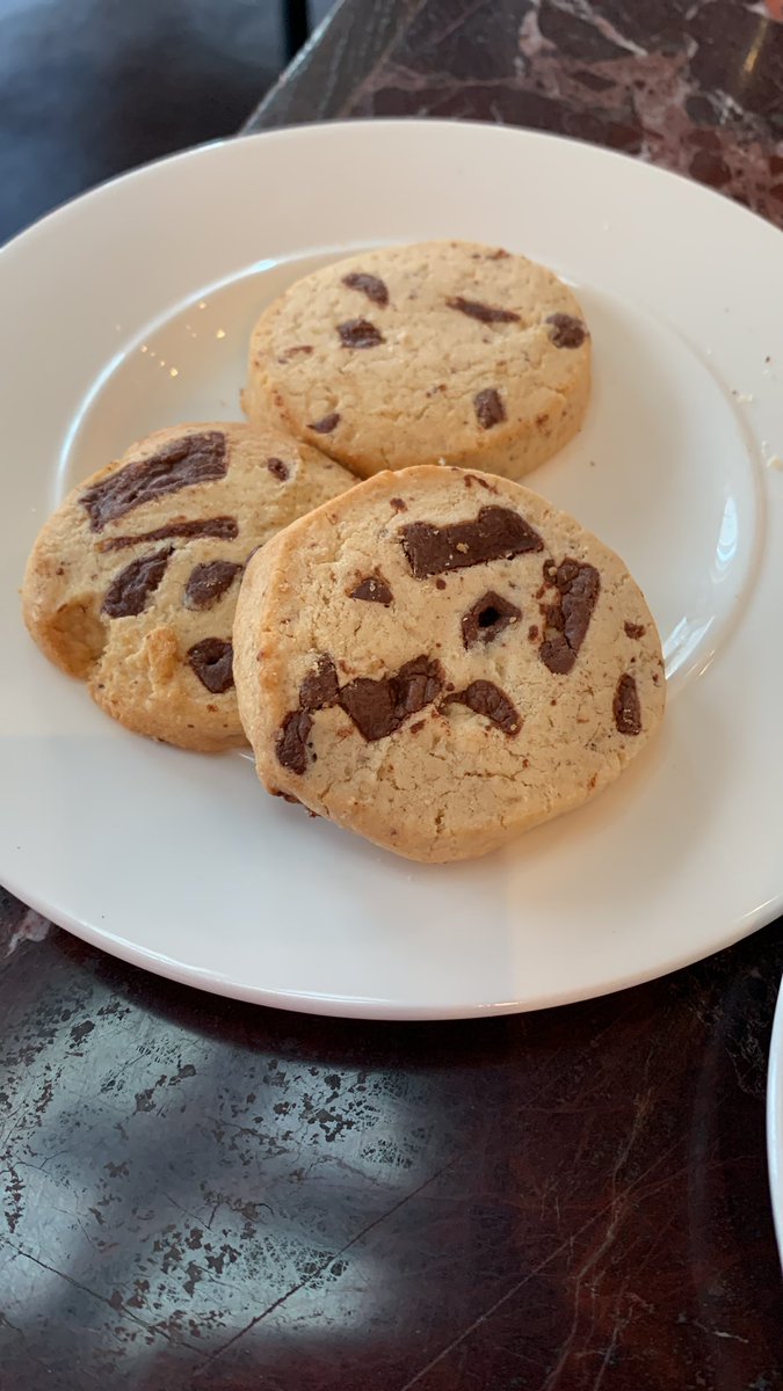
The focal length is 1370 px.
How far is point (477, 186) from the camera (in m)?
0.281
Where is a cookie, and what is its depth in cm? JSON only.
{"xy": [443, 662], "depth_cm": 20.2}
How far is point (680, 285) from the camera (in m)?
0.266
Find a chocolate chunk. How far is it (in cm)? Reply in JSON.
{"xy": [157, 478], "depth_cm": 22.6}
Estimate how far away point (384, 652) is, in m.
0.200
